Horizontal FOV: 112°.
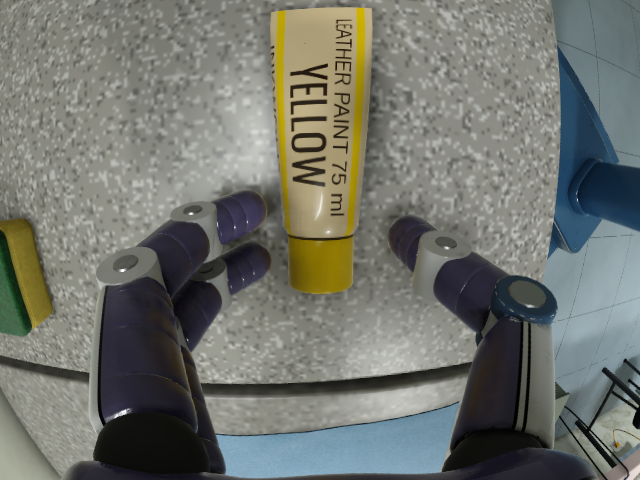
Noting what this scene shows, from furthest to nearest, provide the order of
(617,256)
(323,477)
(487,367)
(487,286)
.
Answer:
1. (617,256)
2. (487,286)
3. (487,367)
4. (323,477)

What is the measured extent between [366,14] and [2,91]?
8.43 inches

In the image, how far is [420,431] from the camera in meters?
0.206

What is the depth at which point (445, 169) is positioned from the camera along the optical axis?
0.152 meters

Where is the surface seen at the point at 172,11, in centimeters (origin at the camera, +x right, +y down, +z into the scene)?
(-7.1, -11.0, 11.9)

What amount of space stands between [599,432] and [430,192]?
2.735m

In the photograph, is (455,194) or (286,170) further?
(455,194)

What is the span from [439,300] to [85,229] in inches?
6.88

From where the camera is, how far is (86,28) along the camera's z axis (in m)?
0.115

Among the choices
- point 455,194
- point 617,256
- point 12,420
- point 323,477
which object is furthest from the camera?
point 617,256

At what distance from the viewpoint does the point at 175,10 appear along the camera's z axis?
119 millimetres

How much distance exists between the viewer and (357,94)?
0.395ft

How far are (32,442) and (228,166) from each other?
360 mm

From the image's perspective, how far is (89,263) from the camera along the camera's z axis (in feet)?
0.497

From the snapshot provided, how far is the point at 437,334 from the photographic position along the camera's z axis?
0.180 meters

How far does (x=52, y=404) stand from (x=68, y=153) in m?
0.208

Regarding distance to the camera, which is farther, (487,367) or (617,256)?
(617,256)

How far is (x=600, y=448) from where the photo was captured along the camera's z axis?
3.997ft

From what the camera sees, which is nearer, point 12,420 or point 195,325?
point 195,325

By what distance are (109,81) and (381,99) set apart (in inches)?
5.33

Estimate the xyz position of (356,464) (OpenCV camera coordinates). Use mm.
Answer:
(28, 175, 212)

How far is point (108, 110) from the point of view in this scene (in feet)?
0.427

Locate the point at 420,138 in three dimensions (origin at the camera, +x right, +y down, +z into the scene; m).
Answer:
(0.048, -0.049, 0.147)
